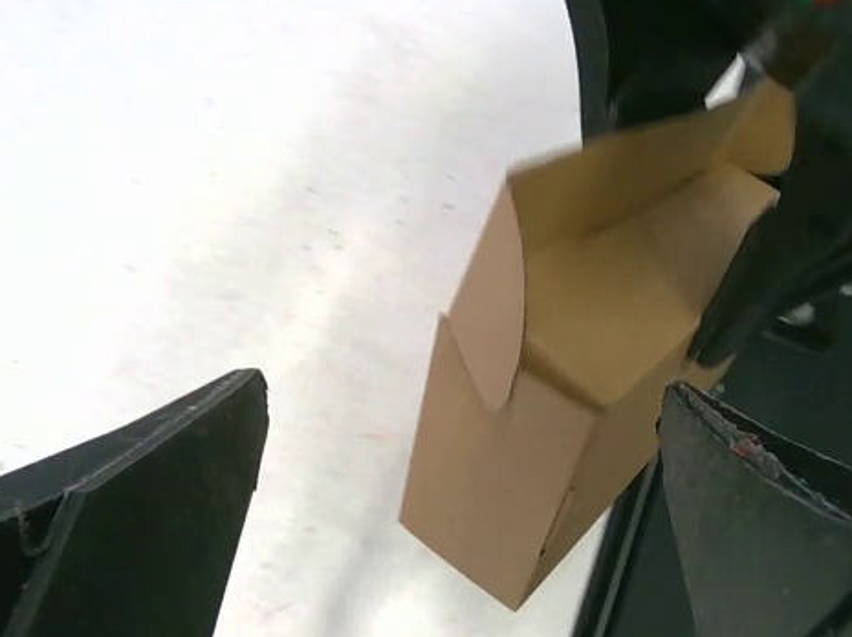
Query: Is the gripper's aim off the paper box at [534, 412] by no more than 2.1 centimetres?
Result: No
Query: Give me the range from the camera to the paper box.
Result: 19.1 centimetres
